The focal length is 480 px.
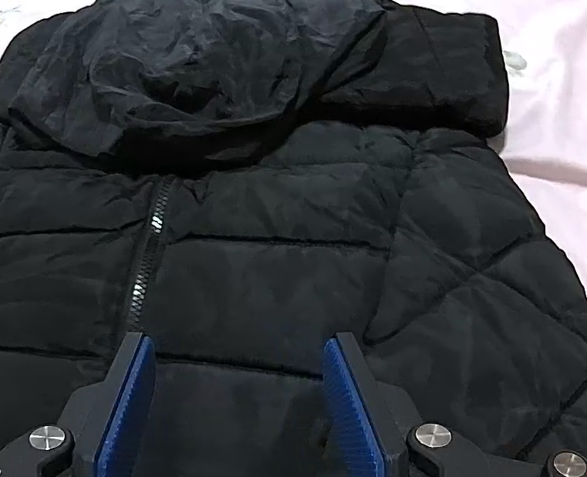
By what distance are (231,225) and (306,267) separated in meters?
0.053

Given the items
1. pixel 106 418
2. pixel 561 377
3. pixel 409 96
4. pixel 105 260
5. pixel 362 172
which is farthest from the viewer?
pixel 409 96

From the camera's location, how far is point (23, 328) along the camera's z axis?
0.772ft

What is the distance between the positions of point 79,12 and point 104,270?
0.324 m

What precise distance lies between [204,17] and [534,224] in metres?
0.294

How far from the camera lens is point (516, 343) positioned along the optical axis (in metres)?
0.205

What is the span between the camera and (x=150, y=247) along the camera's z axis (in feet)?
0.874

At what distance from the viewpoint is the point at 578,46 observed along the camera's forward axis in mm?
481

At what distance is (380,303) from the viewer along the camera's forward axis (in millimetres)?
241

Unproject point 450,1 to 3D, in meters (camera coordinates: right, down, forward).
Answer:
(0.218, -0.312, 0.556)

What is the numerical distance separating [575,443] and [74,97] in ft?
1.400

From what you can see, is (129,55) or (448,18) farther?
(448,18)

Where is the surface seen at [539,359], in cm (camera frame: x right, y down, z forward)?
(11.7, 5.6, 19.6)

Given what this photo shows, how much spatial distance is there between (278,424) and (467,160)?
0.717 feet

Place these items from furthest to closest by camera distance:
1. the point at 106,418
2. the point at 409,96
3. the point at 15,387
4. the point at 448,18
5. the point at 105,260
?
the point at 448,18
the point at 409,96
the point at 105,260
the point at 15,387
the point at 106,418

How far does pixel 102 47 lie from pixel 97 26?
0.152ft

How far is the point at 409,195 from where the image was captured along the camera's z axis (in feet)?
0.947

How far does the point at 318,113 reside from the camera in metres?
0.355

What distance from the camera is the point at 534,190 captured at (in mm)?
337

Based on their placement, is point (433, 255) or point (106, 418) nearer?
point (106, 418)

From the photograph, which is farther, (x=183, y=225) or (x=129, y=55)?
(x=129, y=55)

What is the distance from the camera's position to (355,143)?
32.8 cm

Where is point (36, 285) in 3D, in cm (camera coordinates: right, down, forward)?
(-15.2, 2.9, 25.2)
